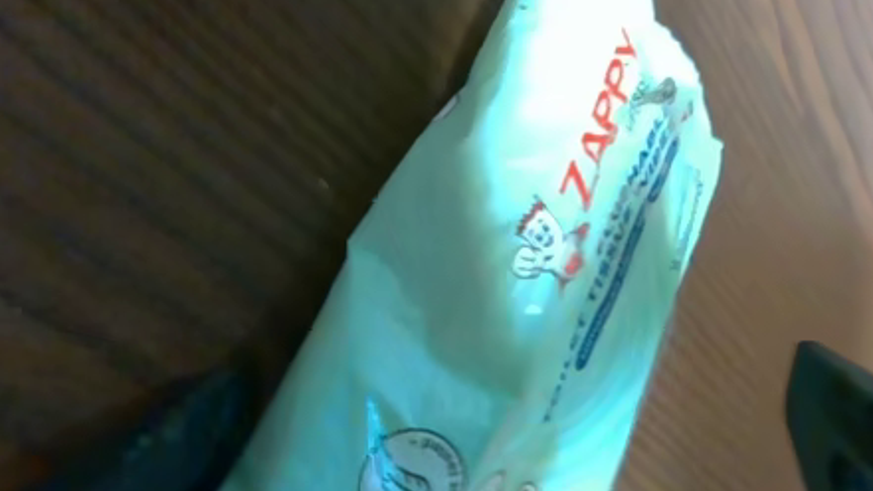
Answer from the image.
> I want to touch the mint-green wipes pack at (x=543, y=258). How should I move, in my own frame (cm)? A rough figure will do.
right by 1 cm; up by 2 cm; forward by 1 cm
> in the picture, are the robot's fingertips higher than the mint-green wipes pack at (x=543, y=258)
no
